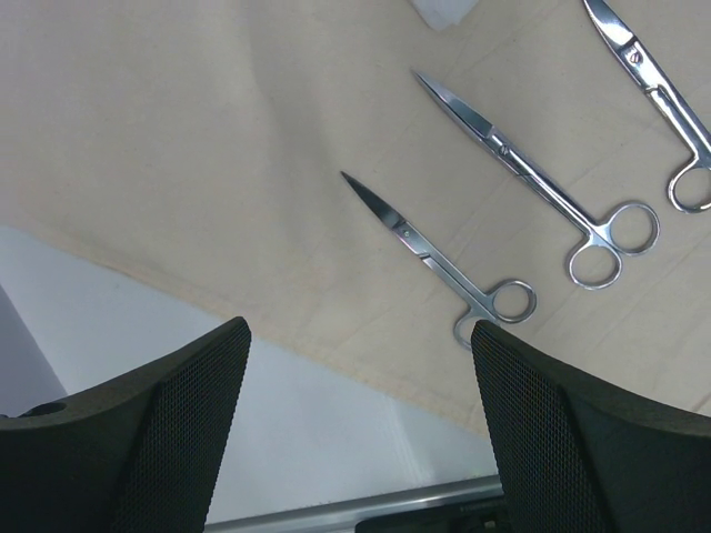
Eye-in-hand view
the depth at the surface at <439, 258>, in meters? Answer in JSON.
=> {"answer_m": 0.243}
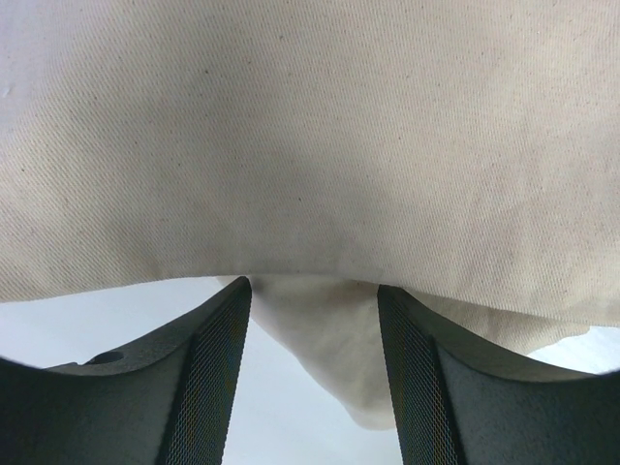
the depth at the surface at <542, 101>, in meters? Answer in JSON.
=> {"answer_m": 0.113}
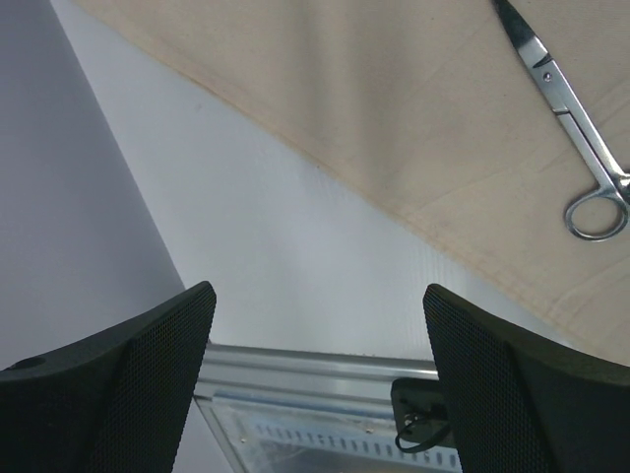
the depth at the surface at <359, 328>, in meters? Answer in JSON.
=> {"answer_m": 0.282}
